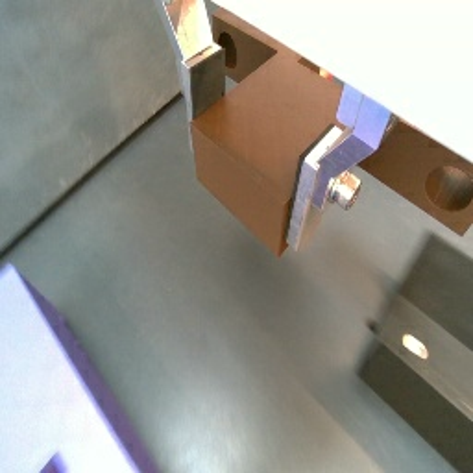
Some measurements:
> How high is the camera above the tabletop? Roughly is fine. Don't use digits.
twenty-one centimetres
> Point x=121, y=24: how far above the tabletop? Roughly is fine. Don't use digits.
six centimetres
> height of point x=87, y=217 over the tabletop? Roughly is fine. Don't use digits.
zero centimetres
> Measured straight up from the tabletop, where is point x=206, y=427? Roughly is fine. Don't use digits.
zero centimetres
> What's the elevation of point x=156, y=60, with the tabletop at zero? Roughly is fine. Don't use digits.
three centimetres
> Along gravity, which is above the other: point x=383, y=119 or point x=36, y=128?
point x=383, y=119
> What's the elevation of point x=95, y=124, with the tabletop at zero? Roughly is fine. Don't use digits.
three centimetres
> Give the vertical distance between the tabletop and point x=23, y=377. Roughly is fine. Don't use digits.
five centimetres
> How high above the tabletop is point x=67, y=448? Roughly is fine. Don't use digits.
five centimetres
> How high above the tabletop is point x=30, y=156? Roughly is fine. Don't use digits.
four centimetres
